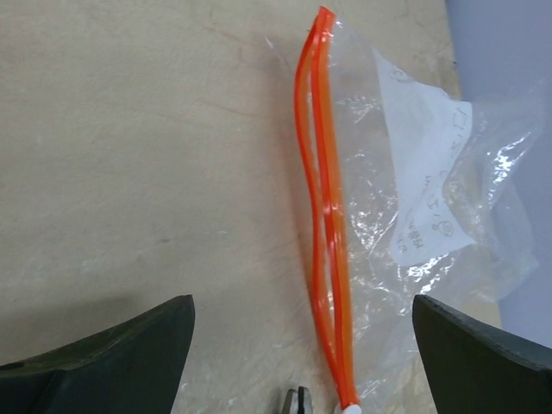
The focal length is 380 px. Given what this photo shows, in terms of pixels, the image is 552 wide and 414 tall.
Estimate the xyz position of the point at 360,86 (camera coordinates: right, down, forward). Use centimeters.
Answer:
(6.8, -9.6, 29.6)

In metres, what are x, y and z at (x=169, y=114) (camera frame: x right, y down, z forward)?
(-0.052, -0.046, 0.191)

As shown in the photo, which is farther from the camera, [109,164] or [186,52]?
[186,52]

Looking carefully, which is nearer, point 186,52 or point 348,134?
point 186,52

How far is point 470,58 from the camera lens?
467 millimetres

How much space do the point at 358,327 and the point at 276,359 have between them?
0.076 m

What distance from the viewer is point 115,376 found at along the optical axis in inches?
3.40

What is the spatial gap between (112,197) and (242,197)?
0.224ft

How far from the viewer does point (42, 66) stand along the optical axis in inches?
6.23

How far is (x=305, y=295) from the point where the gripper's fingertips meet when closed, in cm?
9.1

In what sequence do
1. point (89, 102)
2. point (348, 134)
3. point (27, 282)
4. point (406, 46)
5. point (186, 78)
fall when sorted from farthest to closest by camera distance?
point (406, 46)
point (348, 134)
point (186, 78)
point (89, 102)
point (27, 282)

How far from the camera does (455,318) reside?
108 mm

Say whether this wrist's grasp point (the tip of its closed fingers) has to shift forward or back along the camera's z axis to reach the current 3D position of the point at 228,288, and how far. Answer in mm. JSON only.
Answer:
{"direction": "forward", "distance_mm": 55}

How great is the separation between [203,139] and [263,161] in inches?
1.57

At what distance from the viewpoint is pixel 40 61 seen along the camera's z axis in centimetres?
15.8

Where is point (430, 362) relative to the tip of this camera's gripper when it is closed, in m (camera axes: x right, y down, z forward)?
(0.040, 0.014, -0.027)

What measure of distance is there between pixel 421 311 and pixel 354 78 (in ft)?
0.700

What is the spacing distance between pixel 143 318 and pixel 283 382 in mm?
133

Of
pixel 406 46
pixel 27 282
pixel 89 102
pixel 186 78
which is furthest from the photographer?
pixel 406 46

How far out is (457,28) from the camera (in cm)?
47.3

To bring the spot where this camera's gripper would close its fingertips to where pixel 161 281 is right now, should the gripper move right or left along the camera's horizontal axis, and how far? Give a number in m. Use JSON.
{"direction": "left", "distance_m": 0.063}

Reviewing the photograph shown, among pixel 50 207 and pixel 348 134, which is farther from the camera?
pixel 348 134

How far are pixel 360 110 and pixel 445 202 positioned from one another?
0.370 ft

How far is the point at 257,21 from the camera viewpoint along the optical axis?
23.3 cm

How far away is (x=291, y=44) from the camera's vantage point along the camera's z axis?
0.250 metres

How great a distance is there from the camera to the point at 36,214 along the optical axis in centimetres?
15.1

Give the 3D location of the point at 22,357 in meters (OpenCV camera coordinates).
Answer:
(-0.092, 0.055, 0.144)
